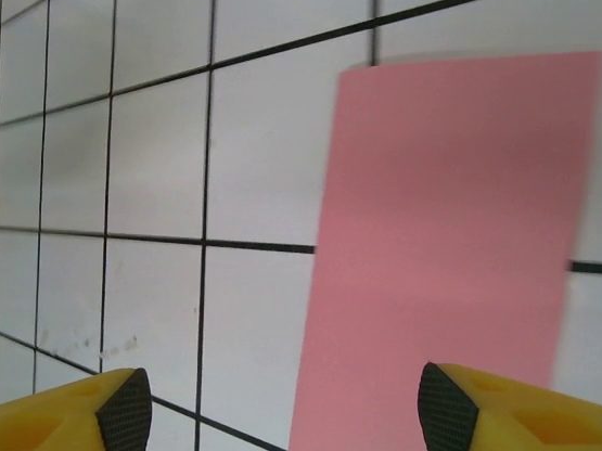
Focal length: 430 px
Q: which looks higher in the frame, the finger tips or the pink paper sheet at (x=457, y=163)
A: In the frame, the pink paper sheet at (x=457, y=163) appears higher than the finger tips.
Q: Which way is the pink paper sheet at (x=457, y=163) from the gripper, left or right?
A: Pretty sure it's right.
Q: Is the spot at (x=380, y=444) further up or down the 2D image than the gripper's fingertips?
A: In the 2D image, the spot at (x=380, y=444) appears further down.
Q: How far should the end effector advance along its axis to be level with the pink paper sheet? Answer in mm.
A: That'd be 90 millimetres.
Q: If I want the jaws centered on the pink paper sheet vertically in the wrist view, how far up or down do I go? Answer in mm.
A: Should be 22 millimetres up.
